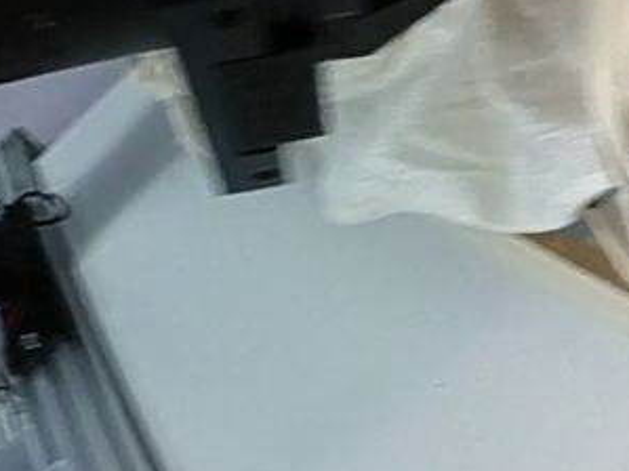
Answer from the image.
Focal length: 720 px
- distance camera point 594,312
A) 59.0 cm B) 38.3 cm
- B
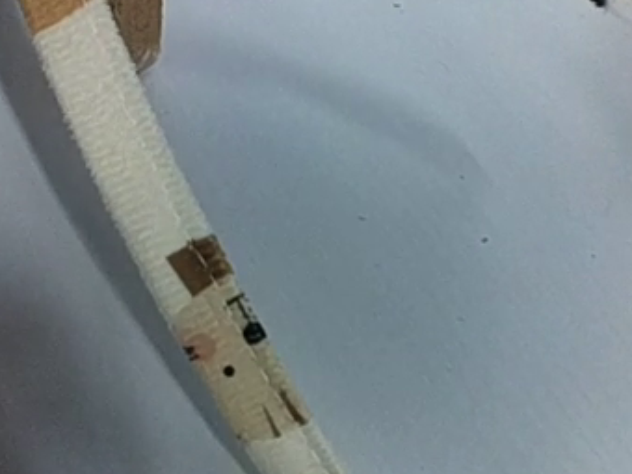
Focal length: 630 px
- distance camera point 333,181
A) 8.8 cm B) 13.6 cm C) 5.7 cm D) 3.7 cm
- B
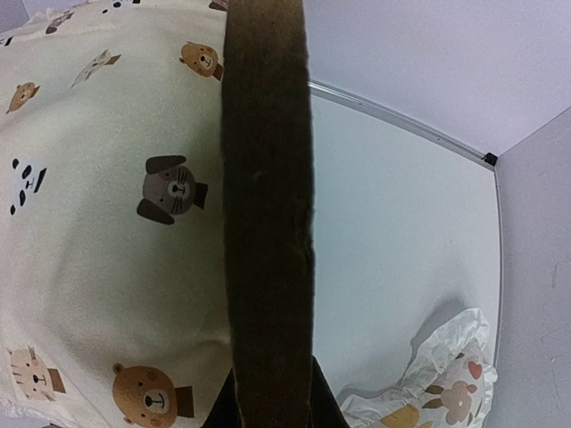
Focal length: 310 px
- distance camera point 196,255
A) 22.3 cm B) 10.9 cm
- B
